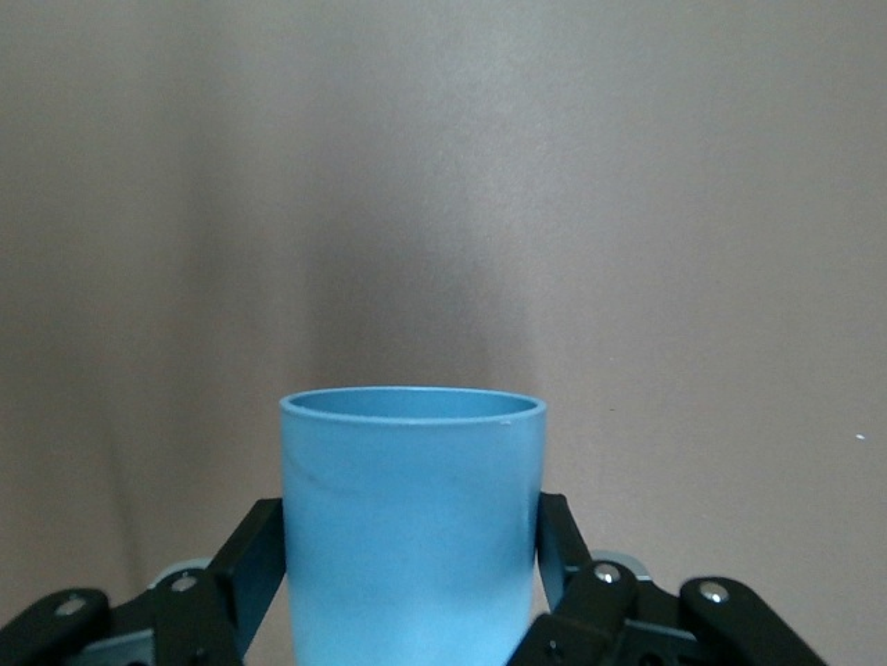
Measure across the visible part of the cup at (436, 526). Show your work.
Real size ~ 6.6 cm
Endpoints: (284, 526), (534, 526)
Size in pixels = 534 - 284 = 250 px
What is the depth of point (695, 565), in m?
0.213
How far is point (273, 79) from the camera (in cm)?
25.8
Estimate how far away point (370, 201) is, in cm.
24.4
